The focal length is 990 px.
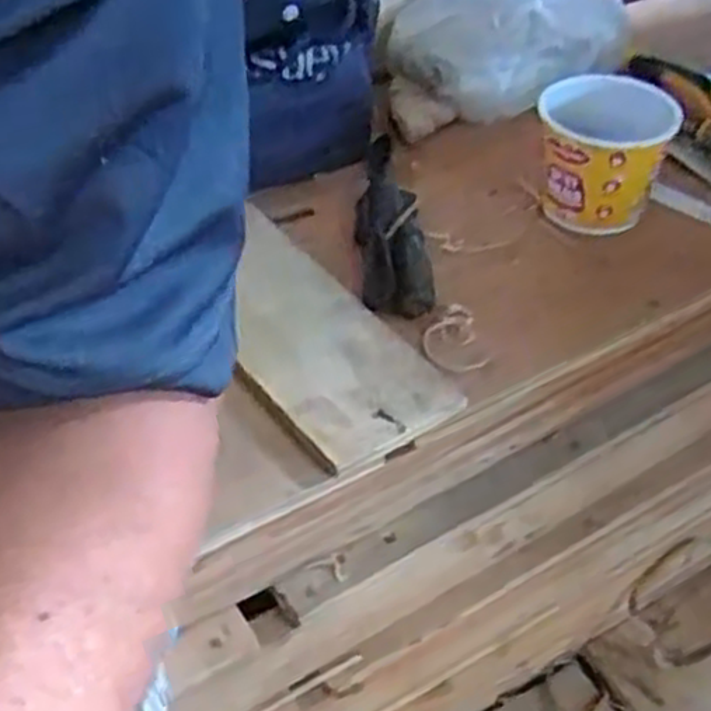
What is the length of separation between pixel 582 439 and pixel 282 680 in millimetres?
242

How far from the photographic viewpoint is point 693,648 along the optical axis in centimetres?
75.0

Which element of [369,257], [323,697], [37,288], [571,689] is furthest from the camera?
[571,689]

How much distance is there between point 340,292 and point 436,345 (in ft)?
0.23

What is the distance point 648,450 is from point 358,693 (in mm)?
258

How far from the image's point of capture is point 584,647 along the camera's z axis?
0.78 m

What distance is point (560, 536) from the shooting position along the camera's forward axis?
659 mm

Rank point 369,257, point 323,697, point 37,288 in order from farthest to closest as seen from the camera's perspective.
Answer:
point 369,257, point 323,697, point 37,288

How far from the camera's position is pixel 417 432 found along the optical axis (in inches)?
21.66

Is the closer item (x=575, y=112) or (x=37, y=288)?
(x=37, y=288)

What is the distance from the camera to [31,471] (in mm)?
254

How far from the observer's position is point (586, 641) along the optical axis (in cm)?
78.0

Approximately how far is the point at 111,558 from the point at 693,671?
0.64 meters

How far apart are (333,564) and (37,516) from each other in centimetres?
33.8

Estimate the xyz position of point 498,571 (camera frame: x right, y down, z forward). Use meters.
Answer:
(0.094, 0.142, 0.647)

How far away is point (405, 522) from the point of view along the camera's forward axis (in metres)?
0.59

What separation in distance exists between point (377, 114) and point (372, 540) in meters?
0.36

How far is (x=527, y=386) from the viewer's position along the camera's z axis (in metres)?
0.61

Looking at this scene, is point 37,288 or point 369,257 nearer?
point 37,288

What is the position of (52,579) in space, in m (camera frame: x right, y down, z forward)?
(-0.070, 0.052, 0.231)

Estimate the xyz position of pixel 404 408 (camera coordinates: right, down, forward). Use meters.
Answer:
(0.028, 0.030, 0.558)

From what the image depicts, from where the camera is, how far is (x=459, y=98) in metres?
0.80
